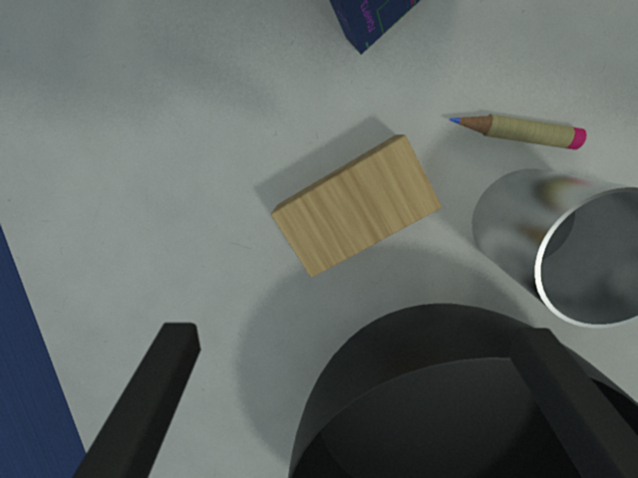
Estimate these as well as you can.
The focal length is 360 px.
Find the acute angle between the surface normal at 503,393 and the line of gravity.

Approx. 0°.

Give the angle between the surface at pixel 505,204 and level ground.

Approx. 90°.

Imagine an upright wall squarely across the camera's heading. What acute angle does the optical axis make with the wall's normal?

Approx. 73°.

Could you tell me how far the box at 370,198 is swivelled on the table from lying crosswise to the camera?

Approx. 31°.

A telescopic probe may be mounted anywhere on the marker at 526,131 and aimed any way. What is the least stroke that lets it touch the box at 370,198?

Approx. 3.6 cm.

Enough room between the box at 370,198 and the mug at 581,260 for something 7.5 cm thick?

Nope.

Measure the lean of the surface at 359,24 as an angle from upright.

Approx. 28°.

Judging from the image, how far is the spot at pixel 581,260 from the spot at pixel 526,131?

Approx. 10.2 cm.

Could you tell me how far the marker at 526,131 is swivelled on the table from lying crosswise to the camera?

Approx. 8°.

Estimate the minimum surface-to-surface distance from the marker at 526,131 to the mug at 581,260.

Approx. 1.7 cm.

